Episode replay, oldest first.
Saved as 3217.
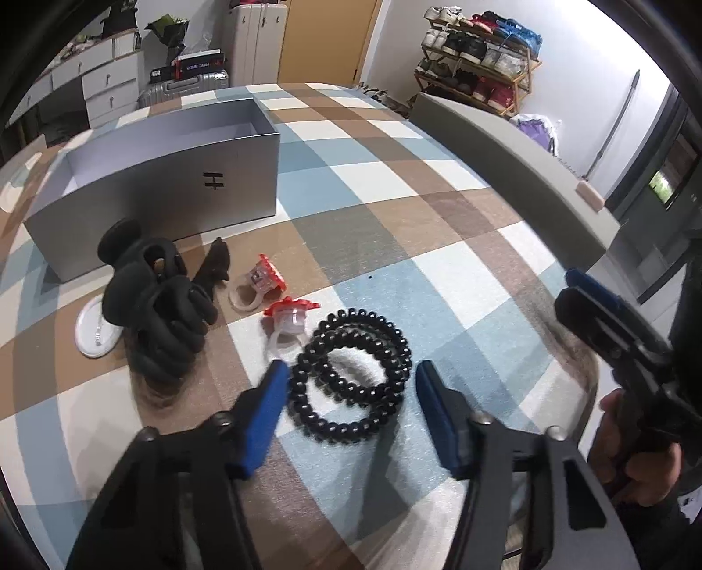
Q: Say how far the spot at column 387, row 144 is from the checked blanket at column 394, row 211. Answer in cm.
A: 14.5 cm.
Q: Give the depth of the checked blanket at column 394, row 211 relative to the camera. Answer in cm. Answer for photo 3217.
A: 21.5 cm.
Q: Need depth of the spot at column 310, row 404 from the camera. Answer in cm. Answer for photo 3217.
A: 11.9 cm.
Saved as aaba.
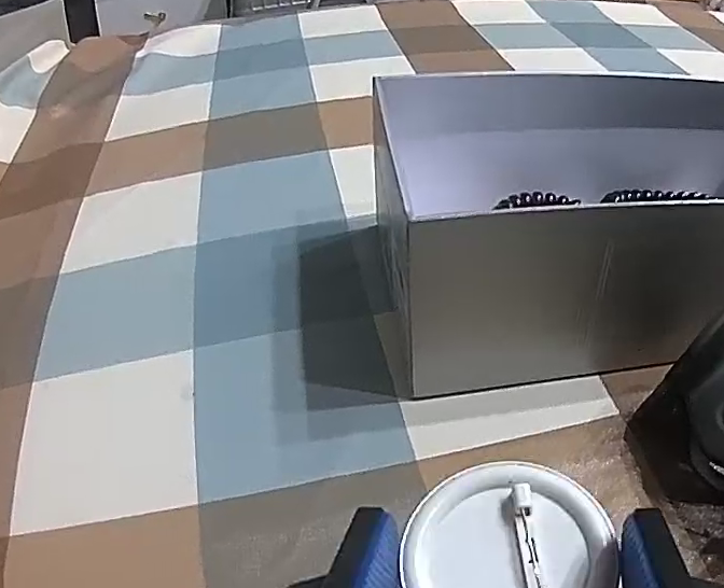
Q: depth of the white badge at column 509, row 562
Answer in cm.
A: 11.4 cm.
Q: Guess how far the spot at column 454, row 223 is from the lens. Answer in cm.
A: 16.0 cm.
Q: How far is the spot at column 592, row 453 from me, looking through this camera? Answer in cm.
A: 17.8 cm.
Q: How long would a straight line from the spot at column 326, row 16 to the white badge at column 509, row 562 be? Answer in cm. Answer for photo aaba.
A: 48.8 cm.
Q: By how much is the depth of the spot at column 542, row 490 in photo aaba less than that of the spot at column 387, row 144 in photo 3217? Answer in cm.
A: 17.4 cm.
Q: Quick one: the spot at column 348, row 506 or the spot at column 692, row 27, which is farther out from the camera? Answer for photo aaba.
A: The spot at column 692, row 27.
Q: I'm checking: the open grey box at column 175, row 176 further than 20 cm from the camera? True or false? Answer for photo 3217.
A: False.
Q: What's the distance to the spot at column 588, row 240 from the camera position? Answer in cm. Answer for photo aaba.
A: 16.6 cm.
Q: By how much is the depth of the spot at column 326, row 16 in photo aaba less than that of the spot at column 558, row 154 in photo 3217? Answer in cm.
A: 41.1 cm.
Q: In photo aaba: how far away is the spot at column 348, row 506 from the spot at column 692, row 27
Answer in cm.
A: 52.9 cm.
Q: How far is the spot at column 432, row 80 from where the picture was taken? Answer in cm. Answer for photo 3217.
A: 112.6 cm.
